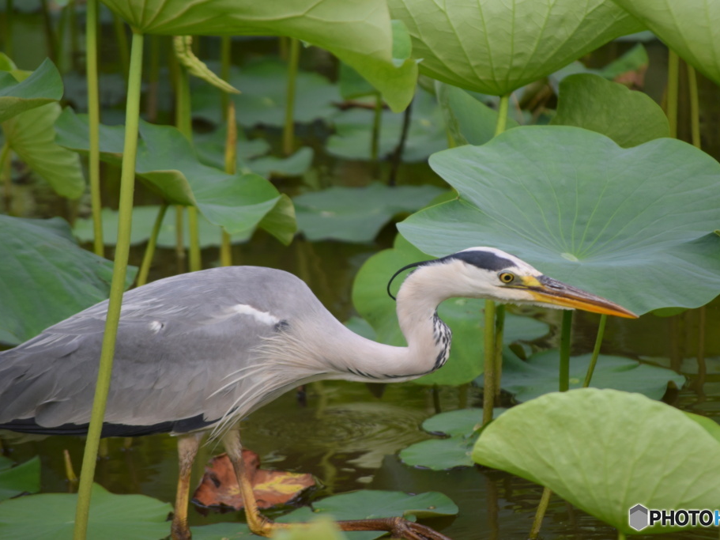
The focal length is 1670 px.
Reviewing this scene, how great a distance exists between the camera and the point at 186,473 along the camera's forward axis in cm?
545

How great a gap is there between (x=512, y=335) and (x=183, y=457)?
7.37ft

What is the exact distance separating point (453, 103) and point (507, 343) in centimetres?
121

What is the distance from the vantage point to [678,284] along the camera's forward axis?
440 cm

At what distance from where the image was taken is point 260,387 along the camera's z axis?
18.5 ft

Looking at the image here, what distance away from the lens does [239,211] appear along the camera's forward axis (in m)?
6.01

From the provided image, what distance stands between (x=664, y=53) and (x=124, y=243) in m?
10.3

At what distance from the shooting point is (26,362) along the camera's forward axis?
542cm

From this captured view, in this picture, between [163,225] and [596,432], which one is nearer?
[596,432]

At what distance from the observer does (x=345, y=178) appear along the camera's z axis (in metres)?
12.1

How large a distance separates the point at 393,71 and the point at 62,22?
30.3 feet

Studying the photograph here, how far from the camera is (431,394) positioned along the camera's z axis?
7.32 meters

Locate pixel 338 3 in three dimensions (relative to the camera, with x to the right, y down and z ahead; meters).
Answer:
(-0.05, -0.57, 3.61)

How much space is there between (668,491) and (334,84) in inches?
455

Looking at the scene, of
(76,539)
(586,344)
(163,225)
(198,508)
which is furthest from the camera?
(163,225)

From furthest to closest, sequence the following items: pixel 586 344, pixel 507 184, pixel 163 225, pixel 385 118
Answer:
pixel 385 118 > pixel 163 225 > pixel 586 344 > pixel 507 184

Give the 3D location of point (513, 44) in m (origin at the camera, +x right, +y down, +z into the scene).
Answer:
(0.48, -0.70, 5.22)

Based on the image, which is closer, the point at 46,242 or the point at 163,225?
the point at 46,242

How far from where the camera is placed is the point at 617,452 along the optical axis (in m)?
3.15

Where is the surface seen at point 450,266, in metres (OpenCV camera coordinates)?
(0.26, -0.01, 4.87)

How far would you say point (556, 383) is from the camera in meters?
6.46

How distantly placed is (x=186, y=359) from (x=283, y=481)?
2.96 feet

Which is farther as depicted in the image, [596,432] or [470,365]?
[470,365]
